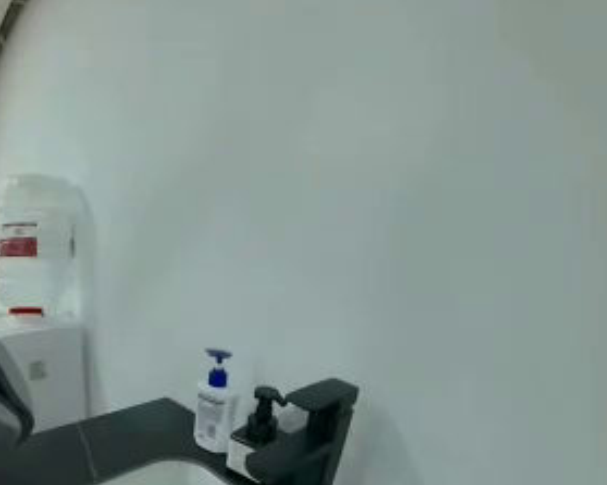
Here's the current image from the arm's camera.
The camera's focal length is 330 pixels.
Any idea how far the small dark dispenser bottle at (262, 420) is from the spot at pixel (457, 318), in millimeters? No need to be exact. Measured in 3D, the distance from the small dark dispenser bottle at (262, 420) to the spot at pixel (457, 318) is 276 millimetres.
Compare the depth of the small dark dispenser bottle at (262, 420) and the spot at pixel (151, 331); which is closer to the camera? Of the small dark dispenser bottle at (262, 420) and the spot at pixel (151, 331), nearest the camera position is the small dark dispenser bottle at (262, 420).
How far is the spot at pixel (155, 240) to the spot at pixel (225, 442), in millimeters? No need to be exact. As the crow flies, the spot at pixel (155, 240) to the spot at pixel (225, 442) is 430 millimetres.
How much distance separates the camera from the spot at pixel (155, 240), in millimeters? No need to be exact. The distance between the lens and the spot at pixel (155, 240) is 650 millimetres.
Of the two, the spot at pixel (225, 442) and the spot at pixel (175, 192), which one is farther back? Checking the spot at pixel (225, 442) against the spot at pixel (175, 192), the farther from the camera turns out to be the spot at pixel (175, 192).
